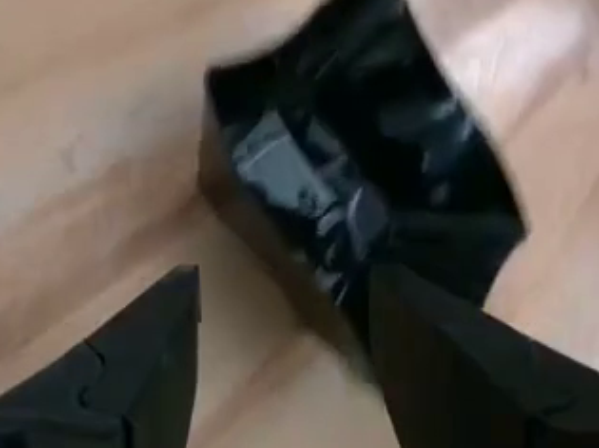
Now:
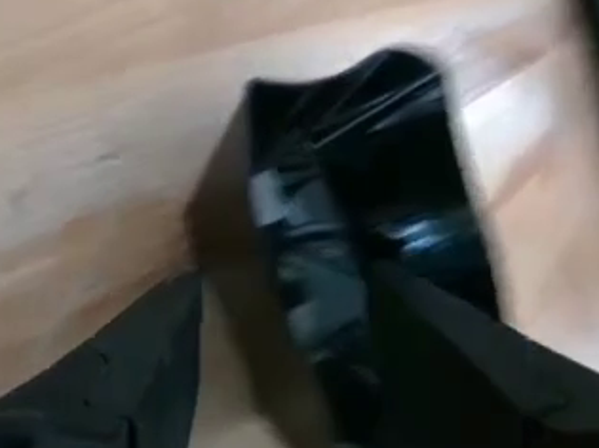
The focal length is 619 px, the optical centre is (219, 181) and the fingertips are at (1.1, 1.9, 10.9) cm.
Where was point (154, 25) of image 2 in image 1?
[156, 4]
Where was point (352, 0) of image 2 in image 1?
out of view
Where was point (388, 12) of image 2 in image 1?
out of view
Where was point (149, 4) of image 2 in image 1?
out of view
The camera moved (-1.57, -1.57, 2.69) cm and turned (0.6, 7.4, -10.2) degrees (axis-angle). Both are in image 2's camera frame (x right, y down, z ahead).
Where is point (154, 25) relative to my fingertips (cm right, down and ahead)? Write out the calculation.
Same point in image 1: (156, 4)
Lens distortion: small
Corrected for the turn = (156, 4) rotated by (-0.6, -7.4, 10.2) degrees = (107, -8)
Shift in x = 107 - 154 = -47 px
Pixels from centre = 107 - 219 = -112 px
Depth = (focal length * move right - pixels from centre * move ahead) / shift = (619 * (-1.57) - (-112) * 2.69) / (-47) = (-971.83 - (-301.28)) / (-47) = -670.55 / (-47) = 14.3 cm
Right of the camera = (x - centre x) * depth / focal length = (154 - 219) * 14.3 / 619 = -1.5 cm
Down from the camera = (y - centre y) * depth / focal length = (25 - 181) * 14.3 / 619 = -3.6 cm
From the fingertips = (right, down, depth) - fingertips = (-1.5, -3.6, 14.3) - (1.1, 1.9, 10.9) = (-2.6, -5.5, 3.4) cm
Is that point where the fingertips would close? no
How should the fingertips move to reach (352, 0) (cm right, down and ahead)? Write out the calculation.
Same point in image 1: out of view, so can't triangulate
Depth ≈ 21.0 cm
Right of the camera = (x - centre x) * depth / focal length = (352 - 219) * 21.0 / 619 = 4.5 cm
Down from the camera = (y - centre y) * depth / focal length = (0 - 181) * 21.0 / 619 = -6.1 cm
From the fingertips = (right, down, depth) - fingertips = (4.5, -6.1, 21.0) - (1.1, 1.9, 10.9) = (3.4, -8.0, 10.1) cm
Is that point where the fingertips would close? no
